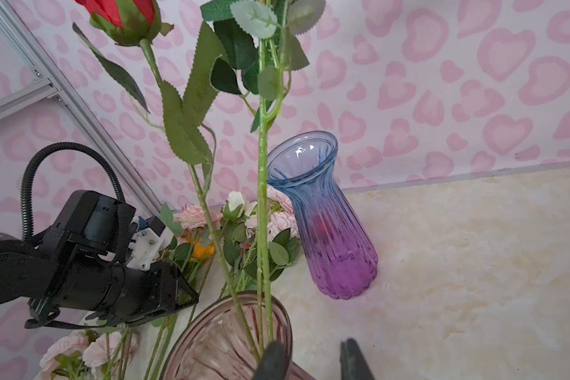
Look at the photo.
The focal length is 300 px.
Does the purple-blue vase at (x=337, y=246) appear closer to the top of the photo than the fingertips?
Yes.
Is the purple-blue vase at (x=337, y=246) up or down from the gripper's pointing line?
Go down.
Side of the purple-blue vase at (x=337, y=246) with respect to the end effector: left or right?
The answer is right.
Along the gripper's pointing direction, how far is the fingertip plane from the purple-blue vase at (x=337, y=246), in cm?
25.3 cm more.
